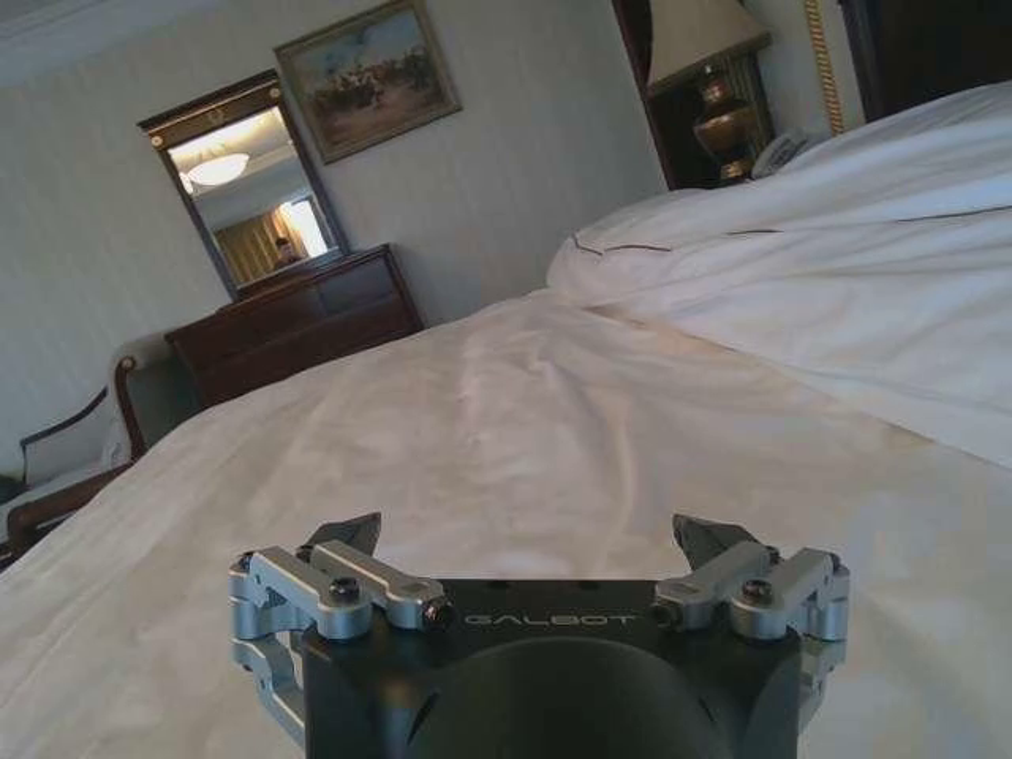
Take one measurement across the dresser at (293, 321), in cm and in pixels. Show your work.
Physical span ≈ 112.1 cm
Endpoints: (184, 360), (403, 282)
Span in the image = √((403 − 184)² + (360 − 282)²) = 232 px
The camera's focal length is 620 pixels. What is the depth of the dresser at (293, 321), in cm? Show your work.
Depth = focal length × physical span ÷ span in the image = 620 × 112.1 ÷ 232 = 299.6 cm
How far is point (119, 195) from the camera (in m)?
3.21
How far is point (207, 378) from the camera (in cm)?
301.0
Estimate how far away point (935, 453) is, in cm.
34.8
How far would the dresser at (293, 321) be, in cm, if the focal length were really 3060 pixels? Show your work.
Depth = focal length × physical span ÷ span in the image = 3060 × 112.1 ÷ 232 = 1478.6 cm
